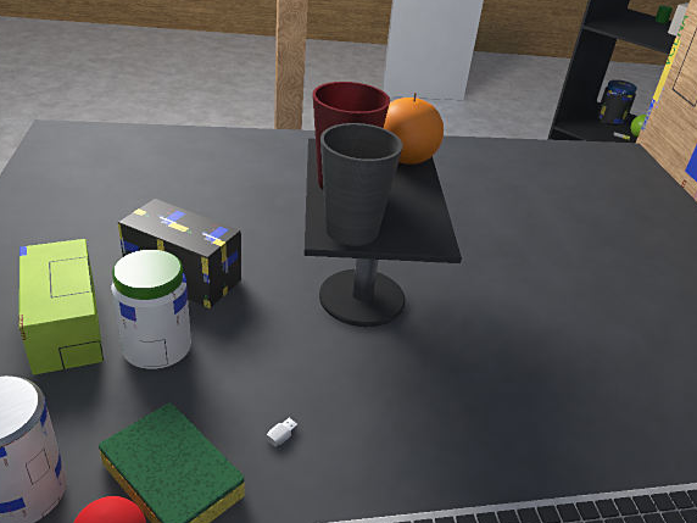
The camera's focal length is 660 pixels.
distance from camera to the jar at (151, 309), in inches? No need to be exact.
25 inches
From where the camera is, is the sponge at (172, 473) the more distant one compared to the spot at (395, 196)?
No
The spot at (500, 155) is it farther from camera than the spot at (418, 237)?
Yes
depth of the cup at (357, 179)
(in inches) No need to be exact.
23 inches
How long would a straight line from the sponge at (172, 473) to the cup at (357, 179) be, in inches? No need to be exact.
12 inches
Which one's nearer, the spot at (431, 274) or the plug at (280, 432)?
The plug at (280, 432)
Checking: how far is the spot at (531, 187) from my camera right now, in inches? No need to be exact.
43 inches
